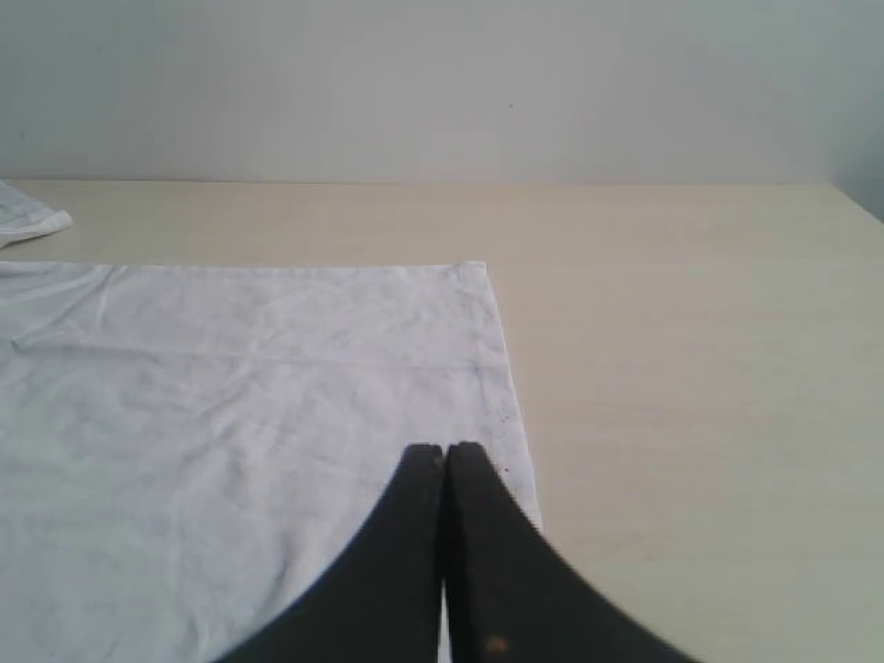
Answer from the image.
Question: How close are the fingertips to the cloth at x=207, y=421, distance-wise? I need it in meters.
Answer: 0.302 meters.

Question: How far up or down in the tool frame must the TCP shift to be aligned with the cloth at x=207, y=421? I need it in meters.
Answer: Down: 0.124 meters.

